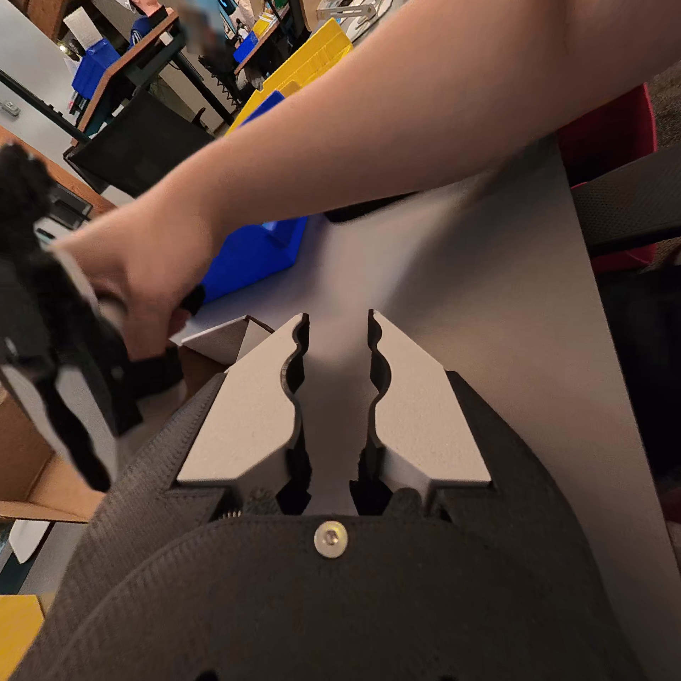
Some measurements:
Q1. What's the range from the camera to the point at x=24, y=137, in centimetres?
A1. 352 centimetres or so.

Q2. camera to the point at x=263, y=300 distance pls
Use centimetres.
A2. 33 centimetres or so.

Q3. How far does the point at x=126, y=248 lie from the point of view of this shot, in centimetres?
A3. The camera is 16 centimetres from the point at x=126, y=248.

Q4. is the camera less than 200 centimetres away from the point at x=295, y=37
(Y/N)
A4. N

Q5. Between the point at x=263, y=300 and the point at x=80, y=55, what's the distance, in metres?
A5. Around 2.48 metres, point to point.

